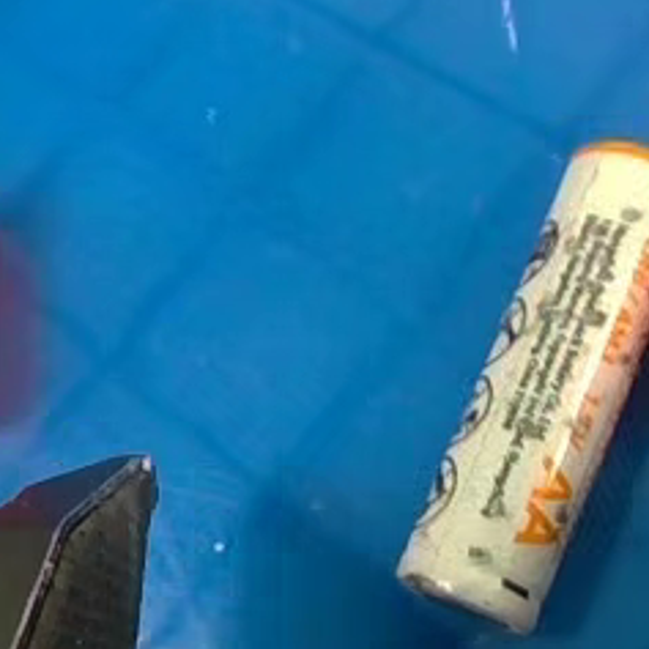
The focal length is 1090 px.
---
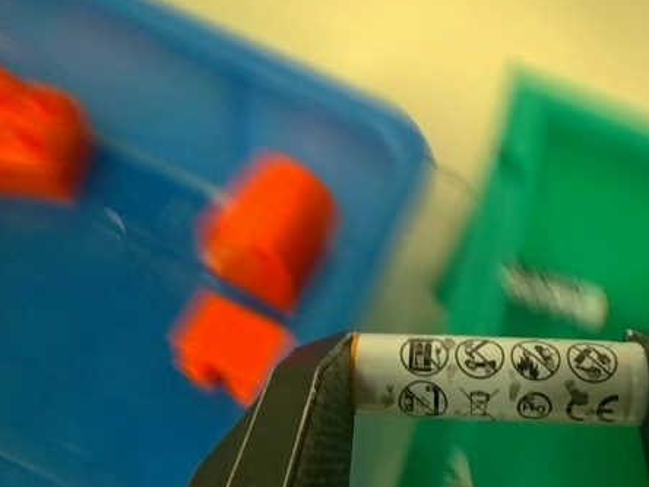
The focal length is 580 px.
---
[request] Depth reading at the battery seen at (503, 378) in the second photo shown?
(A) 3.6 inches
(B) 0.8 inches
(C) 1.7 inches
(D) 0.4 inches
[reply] A
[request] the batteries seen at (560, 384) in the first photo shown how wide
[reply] 0.6 inches
